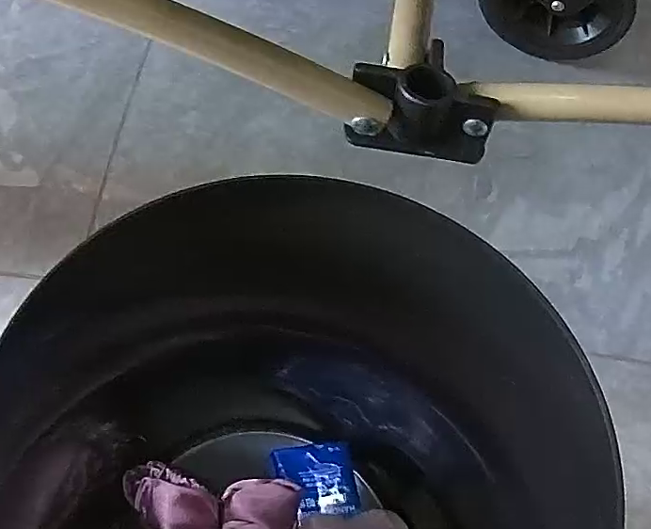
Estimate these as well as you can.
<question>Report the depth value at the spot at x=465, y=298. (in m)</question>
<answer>Approximately 0.276 m.</answer>
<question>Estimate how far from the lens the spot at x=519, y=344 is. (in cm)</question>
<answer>Its depth is about 26.4 cm.</answer>
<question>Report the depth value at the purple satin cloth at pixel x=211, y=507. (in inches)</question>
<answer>15.5 in or so.</answer>
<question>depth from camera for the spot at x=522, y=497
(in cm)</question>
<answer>The depth is 28.2 cm.</answer>
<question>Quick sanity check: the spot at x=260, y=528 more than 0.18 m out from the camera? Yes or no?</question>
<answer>yes</answer>
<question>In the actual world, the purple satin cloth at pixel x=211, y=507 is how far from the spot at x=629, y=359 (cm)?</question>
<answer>Approximately 37.9 cm.</answer>
